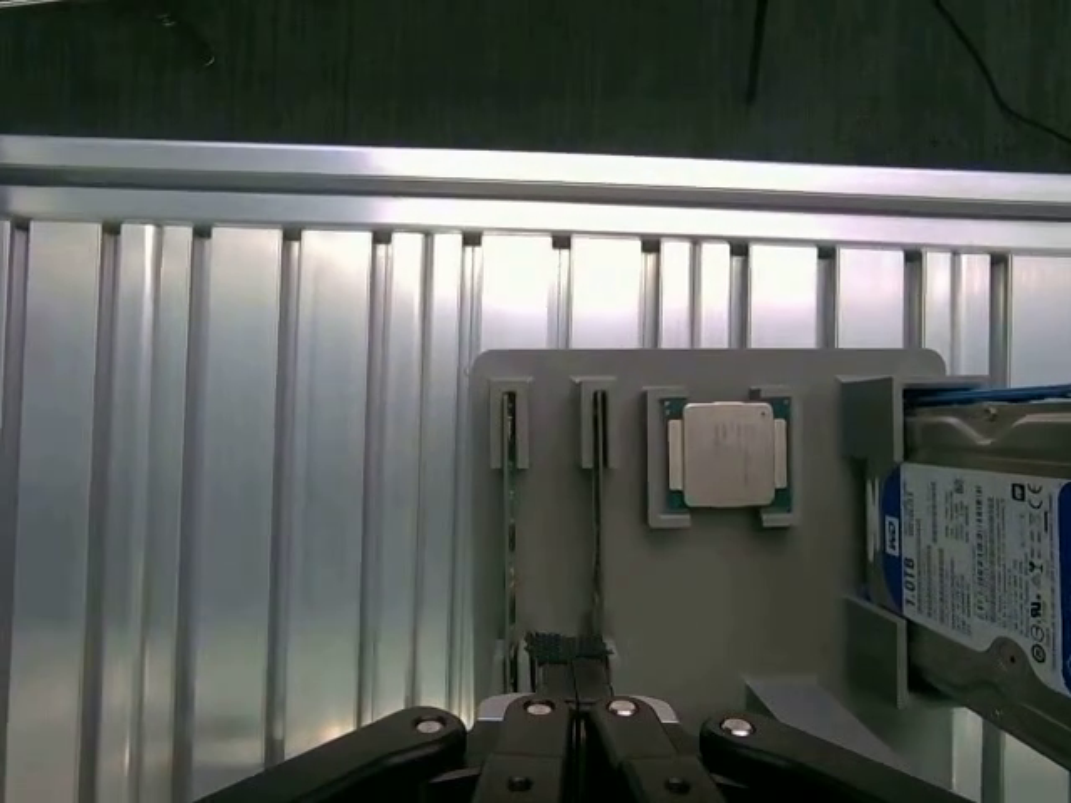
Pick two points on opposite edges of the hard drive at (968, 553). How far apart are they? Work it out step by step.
Actual span ≈ 10.6 cm
Opposite edges: (968, 392), (968, 706)
Span in the image = 706 − 392 = 314 px
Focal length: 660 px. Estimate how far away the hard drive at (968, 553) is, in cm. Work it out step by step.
Depth = focal length × actual span ÷ span in the image = 660 × 10.6 ÷ 314 = 22.3 cm
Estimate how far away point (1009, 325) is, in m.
0.296
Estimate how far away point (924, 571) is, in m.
0.239
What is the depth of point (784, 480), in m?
0.273
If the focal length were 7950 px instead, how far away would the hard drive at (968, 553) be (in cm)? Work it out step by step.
Depth = focal length × actual span ÷ span in the image = 7950 × 10.6 ÷ 314 = 268.4 cm
